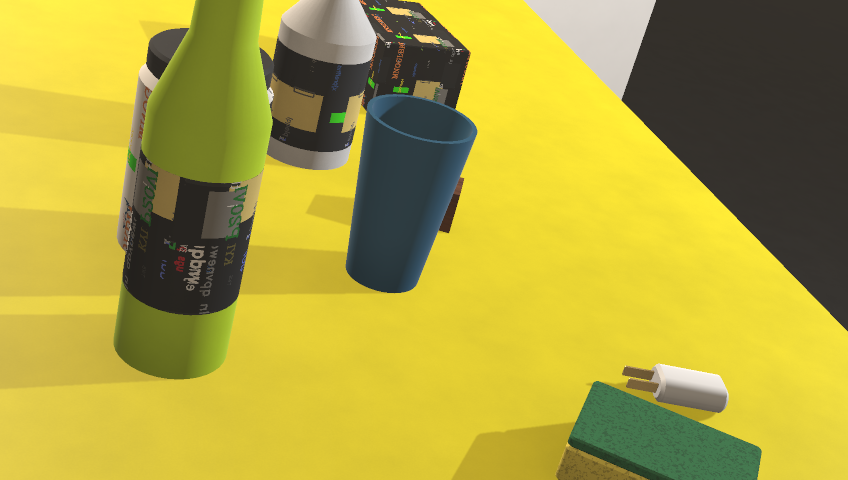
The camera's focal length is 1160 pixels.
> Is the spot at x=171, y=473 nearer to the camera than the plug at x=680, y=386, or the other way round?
The spot at x=171, y=473
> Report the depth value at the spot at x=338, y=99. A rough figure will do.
83 cm
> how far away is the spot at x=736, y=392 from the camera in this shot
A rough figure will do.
72 cm
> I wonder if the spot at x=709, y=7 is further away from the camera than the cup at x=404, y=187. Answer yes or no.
Yes
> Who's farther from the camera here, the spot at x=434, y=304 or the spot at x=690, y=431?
The spot at x=434, y=304
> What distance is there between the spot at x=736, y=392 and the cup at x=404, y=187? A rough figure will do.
25 cm
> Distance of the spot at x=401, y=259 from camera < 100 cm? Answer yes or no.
Yes
